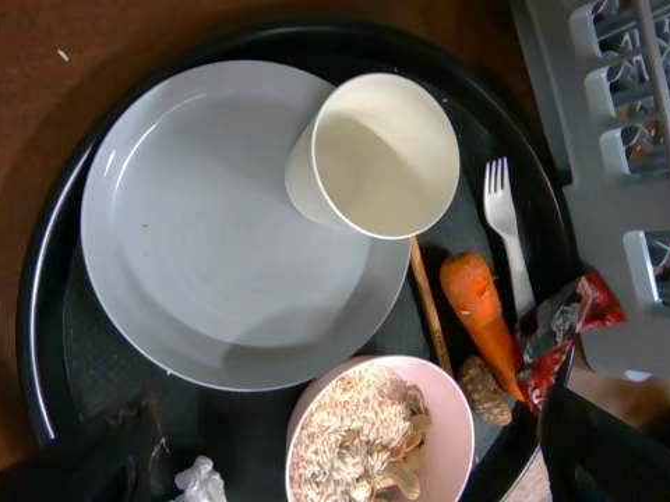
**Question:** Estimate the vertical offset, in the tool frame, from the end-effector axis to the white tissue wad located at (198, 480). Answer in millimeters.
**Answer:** 152 millimeters down.

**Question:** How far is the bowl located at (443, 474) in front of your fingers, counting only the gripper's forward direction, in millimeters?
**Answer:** About 126 millimeters.

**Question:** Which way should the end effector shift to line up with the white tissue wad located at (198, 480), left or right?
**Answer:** Left.

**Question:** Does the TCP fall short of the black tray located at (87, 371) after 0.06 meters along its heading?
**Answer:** Yep.

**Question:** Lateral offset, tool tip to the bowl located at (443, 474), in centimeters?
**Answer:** 5.8 centimeters to the right.

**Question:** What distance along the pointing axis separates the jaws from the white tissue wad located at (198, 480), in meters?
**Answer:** About 0.098 meters.

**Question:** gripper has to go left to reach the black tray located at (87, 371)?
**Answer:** Yep.

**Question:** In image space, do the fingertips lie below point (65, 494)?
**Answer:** Nope.

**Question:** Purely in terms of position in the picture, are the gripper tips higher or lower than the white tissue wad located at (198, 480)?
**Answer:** Higher.

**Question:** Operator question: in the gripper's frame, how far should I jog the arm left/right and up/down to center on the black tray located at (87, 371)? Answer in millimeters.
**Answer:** 143 millimeters to the left, 93 millimeters down.

